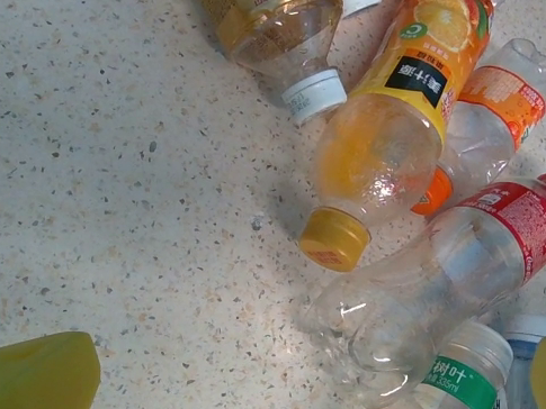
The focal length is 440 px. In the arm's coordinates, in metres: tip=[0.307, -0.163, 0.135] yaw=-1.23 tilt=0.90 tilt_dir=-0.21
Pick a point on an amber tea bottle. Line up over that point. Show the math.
Amber tea bottle: pixel (268, 7)
Spot straight below the gripper: (161, 333)
Error right in the image ≈ 0.019 m
Error up in the image ≈ 0.140 m
Image right, in the arm's axes = (cos(yaw), sin(yaw)) = (cos(-1.23), sin(-1.23)) = (0.334, -0.942)
Image up, in the arm's axes = (-sin(yaw), cos(yaw)) = (0.942, 0.334)
Move = error right · image right + error up · image up = 0.019 · (0.334, -0.942) + 0.140 · (0.942, 0.334) = (0.138, 0.029) m
Target = tip + move = (0.307, -0.163) + (0.138, 0.029) = (0.445, -0.134) m
Distance to move = √(0.138² + 0.029²) = 0.141 m
Lined up before moving (within 0.02 m)? 0.141 ≥ 0.02, so no
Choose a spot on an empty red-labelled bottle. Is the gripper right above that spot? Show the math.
Empty red-labelled bottle: pixel (454, 265)
Spot straight below the gripper: (161, 333)
Error right in the image ≈ 0.131 m
Error up in the image ≈ 0.033 m
Image right, in the arm's axes = (cos(yaw), sin(yaw)) = (cos(-1.23), sin(-1.23)) = (0.334, -0.942)
Image up, in the arm's axes = (-sin(yaw), cos(yaw)) = (0.942, 0.334)
Move = error right · image right + error up · image up = 0.131 · (0.334, -0.942) + 0.033 · (0.942, 0.334) = (0.075, -0.112) m
Target = tip + move = (0.307, -0.163) + (0.075, -0.112) = (0.382, -0.275) m
Distance to move = √(0.075² + (-0.112)²) = 0.135 m
Lined up (within 0.02 m)? 0.135 ≥ 0.02, so no
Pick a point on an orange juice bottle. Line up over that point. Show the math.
Orange juice bottle: pixel (391, 142)
Spot straight below the gripper: (161, 333)
Error right in the image ≈ 0.082 m
Error up in the image ≈ 0.088 m
Image right, in the arm's axes = (cos(yaw), sin(yaw)) = (cos(-1.23), sin(-1.23)) = (0.334, -0.942)
Image up, in the arm's axes = (-sin(yaw), cos(yaw)) = (0.942, 0.334)
Move = error right · image right + error up · image up = 0.082 · (0.334, -0.942) + 0.088 · (0.942, 0.334) = (0.110, -0.048) m
Target = tip + move = (0.307, -0.163) + (0.110, -0.048) = (0.417, -0.211) m
Distance to move = √(0.110² + (-0.048)²) = 0.120 m
Lined up before moving (within 0.02 m)? 0.120 ≥ 0.02, so no
